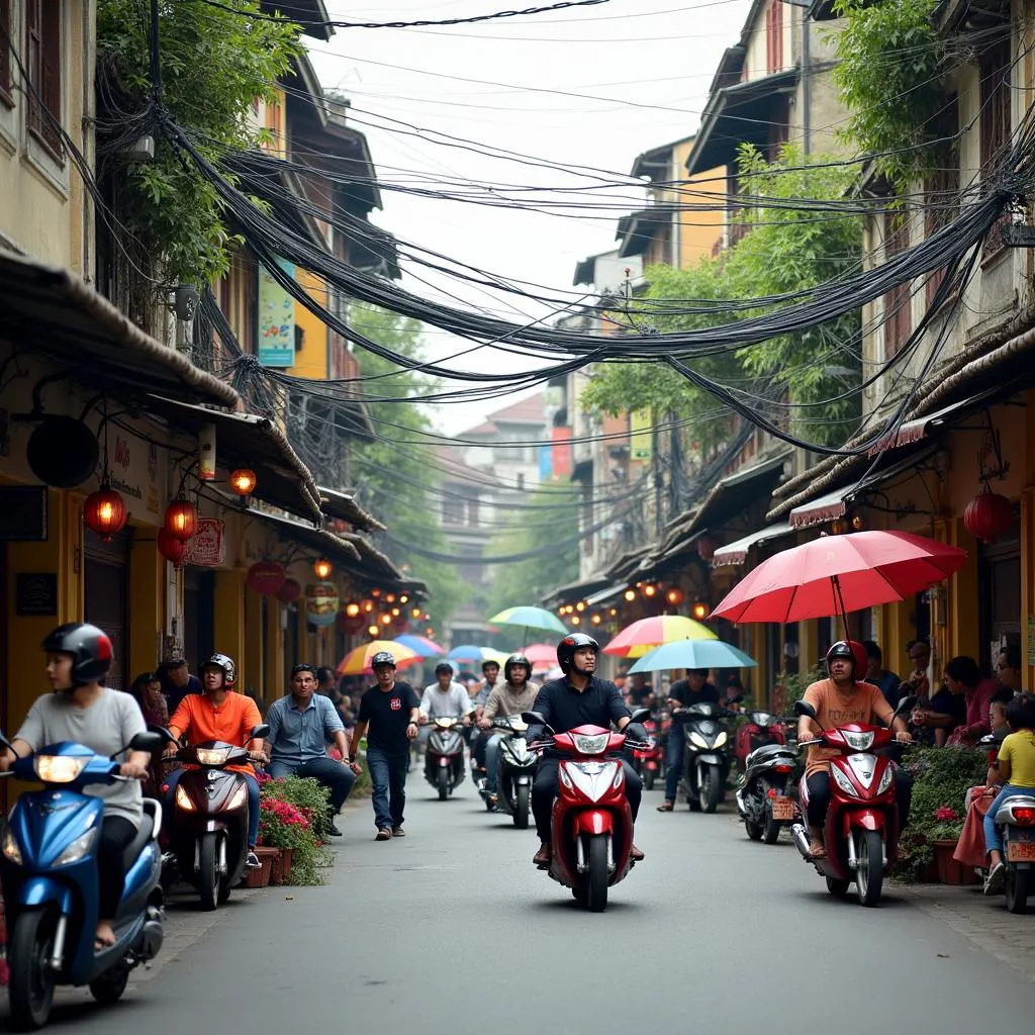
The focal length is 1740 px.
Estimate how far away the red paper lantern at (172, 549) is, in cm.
1582.0
